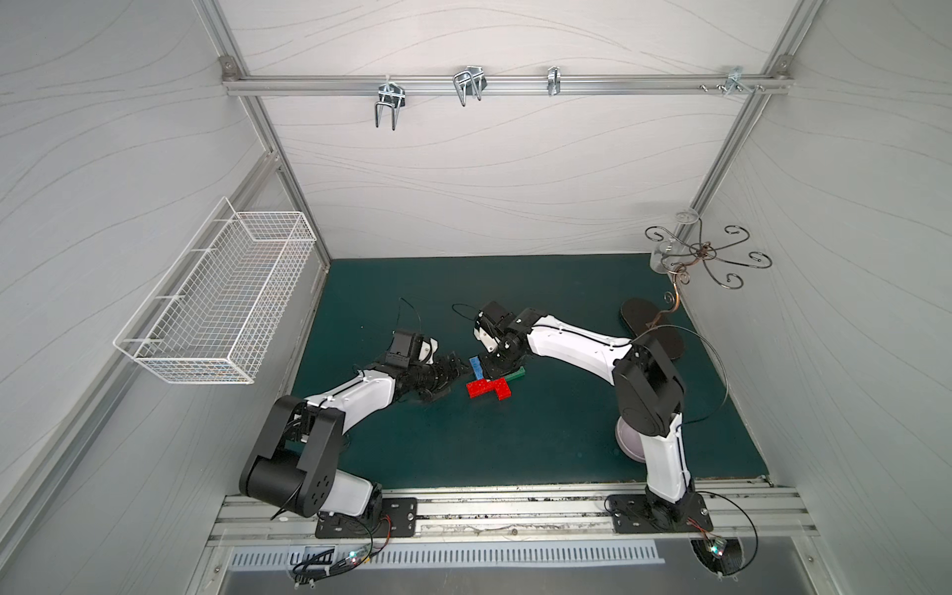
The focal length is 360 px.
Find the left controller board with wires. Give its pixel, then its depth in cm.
(307, 566), 69.5 cm
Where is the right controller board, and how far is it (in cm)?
(723, 557), 73.6 cm
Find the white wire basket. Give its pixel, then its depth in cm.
(217, 310), 70.3 cm
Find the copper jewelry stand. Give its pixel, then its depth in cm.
(658, 330), 104.0 cm
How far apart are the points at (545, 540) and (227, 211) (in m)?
0.952
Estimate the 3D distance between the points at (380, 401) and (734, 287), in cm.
71.3
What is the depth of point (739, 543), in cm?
73.0
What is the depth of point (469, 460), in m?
0.830
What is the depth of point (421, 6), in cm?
73.5
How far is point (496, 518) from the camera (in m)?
0.763
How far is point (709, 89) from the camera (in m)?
0.799
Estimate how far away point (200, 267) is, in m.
0.677
